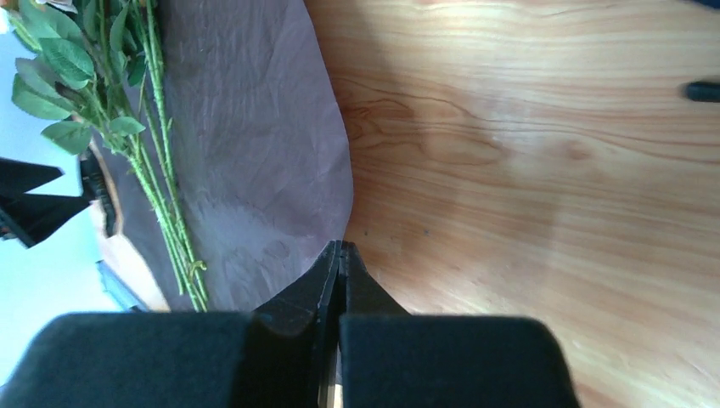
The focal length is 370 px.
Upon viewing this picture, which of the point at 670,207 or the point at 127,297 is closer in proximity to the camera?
the point at 670,207

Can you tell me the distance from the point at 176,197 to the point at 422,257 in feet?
1.035

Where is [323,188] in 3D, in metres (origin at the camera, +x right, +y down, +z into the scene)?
(-0.023, -0.009, 0.248)

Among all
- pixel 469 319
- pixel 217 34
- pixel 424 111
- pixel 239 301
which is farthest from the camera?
pixel 239 301

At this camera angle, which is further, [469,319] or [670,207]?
[670,207]

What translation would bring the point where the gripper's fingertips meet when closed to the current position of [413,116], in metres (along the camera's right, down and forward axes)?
(0.037, -0.065, 0.048)

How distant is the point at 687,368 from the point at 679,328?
17mm

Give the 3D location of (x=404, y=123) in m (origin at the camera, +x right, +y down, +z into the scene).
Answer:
(0.026, -0.043, 0.202)

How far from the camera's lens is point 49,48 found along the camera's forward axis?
285 millimetres

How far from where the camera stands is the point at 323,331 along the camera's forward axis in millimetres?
40

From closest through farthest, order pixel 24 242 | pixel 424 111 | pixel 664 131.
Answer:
1. pixel 664 131
2. pixel 424 111
3. pixel 24 242

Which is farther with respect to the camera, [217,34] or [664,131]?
[217,34]

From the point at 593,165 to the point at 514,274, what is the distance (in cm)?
6.4

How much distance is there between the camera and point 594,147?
146 millimetres

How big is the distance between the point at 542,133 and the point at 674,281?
7.6cm

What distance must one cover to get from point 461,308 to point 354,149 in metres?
0.114

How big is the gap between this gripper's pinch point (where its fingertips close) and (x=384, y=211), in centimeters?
8.3

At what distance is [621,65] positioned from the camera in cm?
13.4

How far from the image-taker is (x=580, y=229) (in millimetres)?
157

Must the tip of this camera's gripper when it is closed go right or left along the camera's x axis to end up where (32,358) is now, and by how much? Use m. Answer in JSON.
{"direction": "left", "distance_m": 0.022}

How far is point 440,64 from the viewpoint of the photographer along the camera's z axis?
0.589ft

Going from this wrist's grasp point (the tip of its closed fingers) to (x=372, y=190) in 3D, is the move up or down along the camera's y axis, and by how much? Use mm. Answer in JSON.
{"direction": "up", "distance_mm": 26}

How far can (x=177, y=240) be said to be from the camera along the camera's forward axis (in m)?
0.432

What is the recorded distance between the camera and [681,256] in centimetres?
13.7

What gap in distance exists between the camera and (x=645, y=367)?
0.153 meters

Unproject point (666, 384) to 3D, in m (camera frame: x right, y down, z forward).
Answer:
(0.128, 0.076, 0.150)

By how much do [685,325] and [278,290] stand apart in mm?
268
